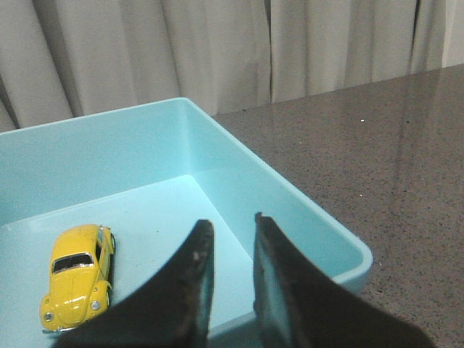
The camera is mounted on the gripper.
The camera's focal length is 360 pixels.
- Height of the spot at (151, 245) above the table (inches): 0.0
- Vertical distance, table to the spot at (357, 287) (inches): 3.8
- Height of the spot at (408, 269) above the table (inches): 0.0
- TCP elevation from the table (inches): 5.6
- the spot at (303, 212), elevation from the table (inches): 3.8
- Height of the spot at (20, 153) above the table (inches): 3.1
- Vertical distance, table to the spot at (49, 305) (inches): 1.0
